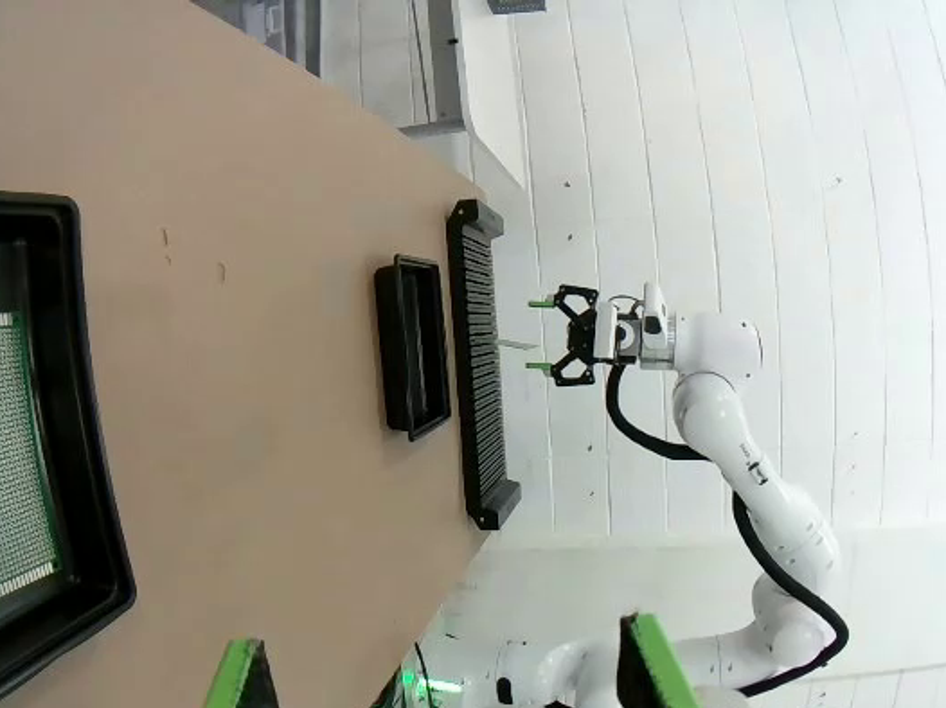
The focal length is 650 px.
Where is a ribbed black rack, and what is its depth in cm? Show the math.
Location: (472, 225)
Endpoints: (472, 199), (494, 529)
Span in the image = sqrt((494 - 472)^2 + (529 - 199)^2) = 331 px
Actual span ≈ 47.5 cm
Distance = focal length * actual span / span in the image = 650 * 47.5 / 331 = 93.3 cm
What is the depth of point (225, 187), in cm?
39.0
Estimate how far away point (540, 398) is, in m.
2.10
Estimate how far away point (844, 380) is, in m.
1.83
